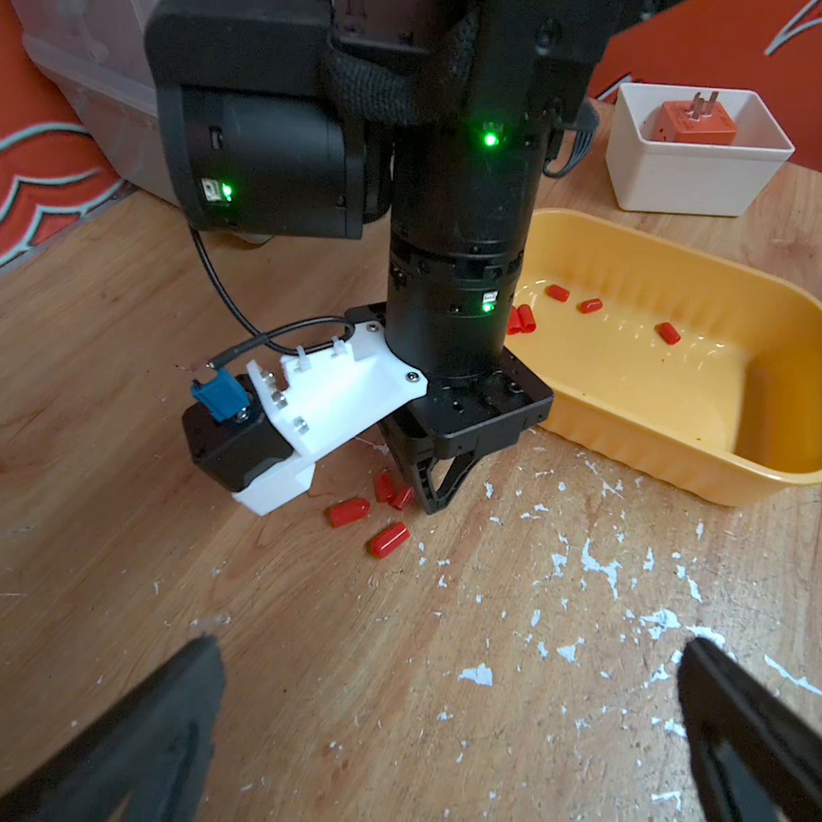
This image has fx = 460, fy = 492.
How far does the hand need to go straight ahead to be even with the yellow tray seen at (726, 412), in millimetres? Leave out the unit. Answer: 243
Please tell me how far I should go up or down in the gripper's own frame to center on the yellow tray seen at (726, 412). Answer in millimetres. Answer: down by 78
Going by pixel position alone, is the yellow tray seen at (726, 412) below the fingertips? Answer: no
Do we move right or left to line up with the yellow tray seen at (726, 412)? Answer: right
